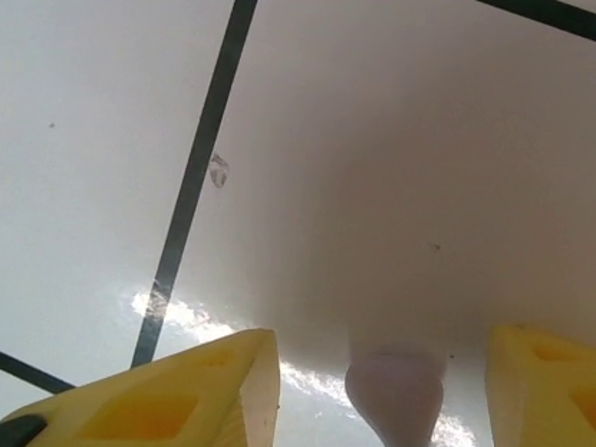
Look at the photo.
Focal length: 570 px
The lilac earbud at [397, 397] sits 4 inches from the camera.
